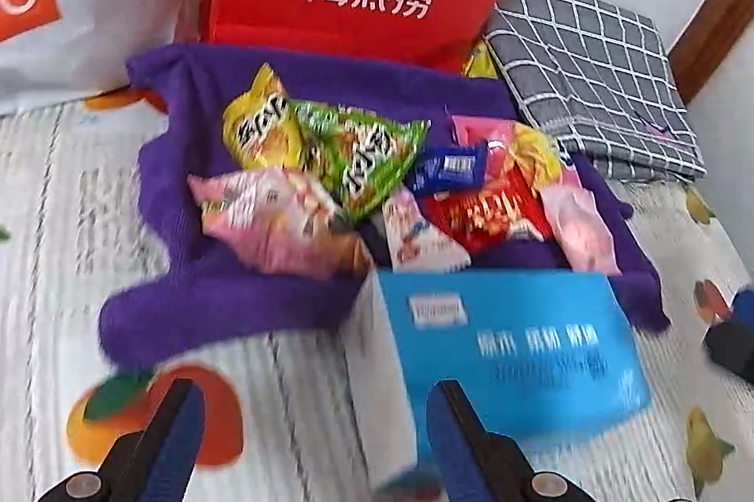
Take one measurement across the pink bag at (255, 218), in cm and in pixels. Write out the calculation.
True size ~ 7.1 cm
Edge pixels: (201, 212), (351, 229)
Size in pixels = sqrt((351 - 201)**2 + (229 - 212)**2) = 151 px
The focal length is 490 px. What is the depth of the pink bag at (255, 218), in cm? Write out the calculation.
Depth = focal length * true size / size in pixels = 490 * 7.1 / 151 = 23.0 cm
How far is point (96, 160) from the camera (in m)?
0.282
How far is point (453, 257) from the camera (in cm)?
24.0
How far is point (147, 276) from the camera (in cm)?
24.6
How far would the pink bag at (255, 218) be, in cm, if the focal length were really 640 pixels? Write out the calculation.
Depth = focal length * true size / size in pixels = 640 * 7.1 / 151 = 30.1 cm
